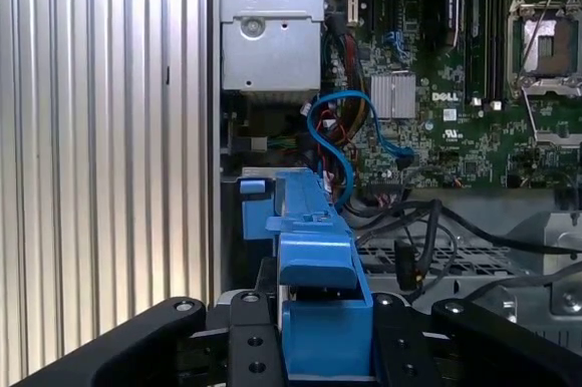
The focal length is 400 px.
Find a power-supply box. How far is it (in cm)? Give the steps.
Location: (271, 36)
Opposite edges: (221, 4), (323, 4)
Apparent size = 323 - 221 = 102 px
Actual size ≈ 6.4 cm
Distance = focal length · actual size / apparent size = 400 · 6.4 / 102 = 25.1 cm
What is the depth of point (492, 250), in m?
0.40
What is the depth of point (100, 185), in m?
0.41
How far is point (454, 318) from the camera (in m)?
0.11
